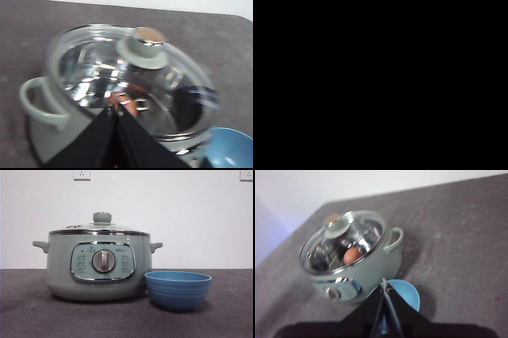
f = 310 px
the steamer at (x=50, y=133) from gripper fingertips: 253 mm
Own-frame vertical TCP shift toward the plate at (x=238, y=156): down
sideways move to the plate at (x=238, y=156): right: 195 mm
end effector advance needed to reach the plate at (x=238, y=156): 294 mm
